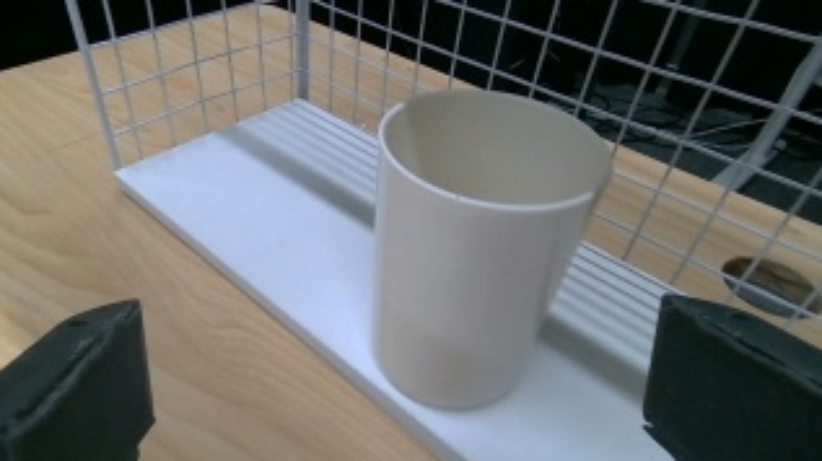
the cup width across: 6.2 centimetres.
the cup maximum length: 11.4 centimetres.
